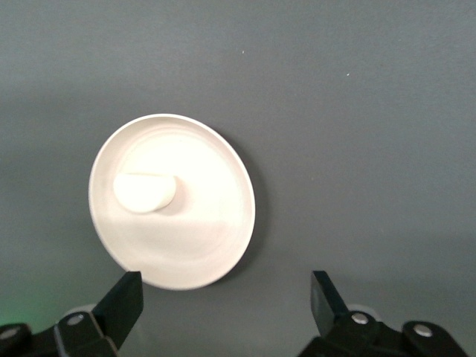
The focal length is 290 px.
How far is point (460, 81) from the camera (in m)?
0.262
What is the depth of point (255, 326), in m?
0.341
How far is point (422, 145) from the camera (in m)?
0.276
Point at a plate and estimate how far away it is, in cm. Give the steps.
Pixel: (186, 238)
Edges: (108, 138), (234, 265)
Apparent size = √((234 − 108)² + (265 − 138)²) = 179 px
Physical size ≈ 19.4 cm
Depth = focal length × physical size / apparent size = 290 × 19.4 / 179 = 31.4 cm
